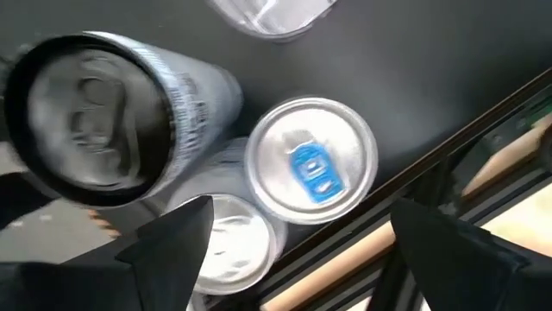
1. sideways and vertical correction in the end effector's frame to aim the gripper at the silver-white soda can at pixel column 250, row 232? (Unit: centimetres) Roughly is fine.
The gripper should go 2 cm left and 3 cm down.
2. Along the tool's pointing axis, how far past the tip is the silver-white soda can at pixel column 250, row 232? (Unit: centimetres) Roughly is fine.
Something like 2 cm.
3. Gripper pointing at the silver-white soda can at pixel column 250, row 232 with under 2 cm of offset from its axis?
no
